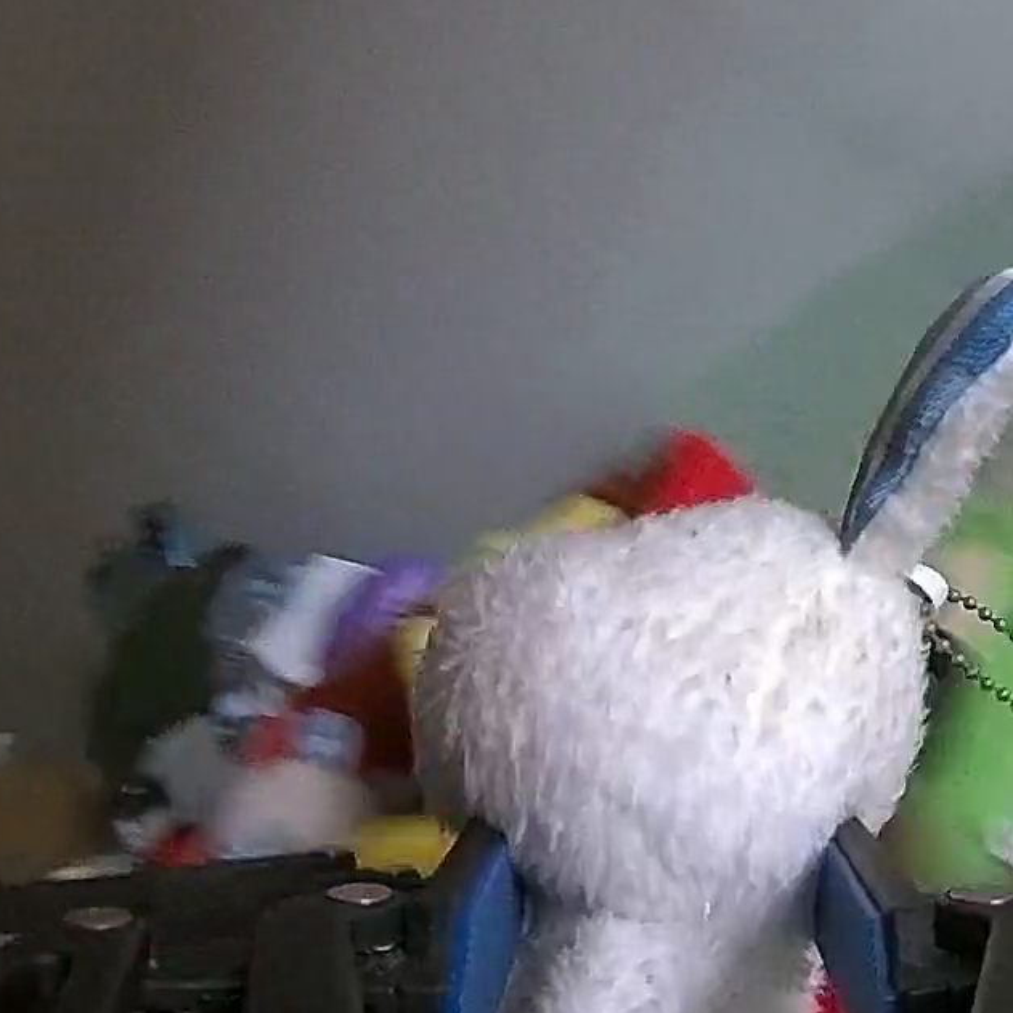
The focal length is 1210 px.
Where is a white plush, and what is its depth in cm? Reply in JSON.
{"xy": [673, 697], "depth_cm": 11.8}
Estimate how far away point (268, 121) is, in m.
0.821
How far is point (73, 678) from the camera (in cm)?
147.5
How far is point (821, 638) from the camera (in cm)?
12.4
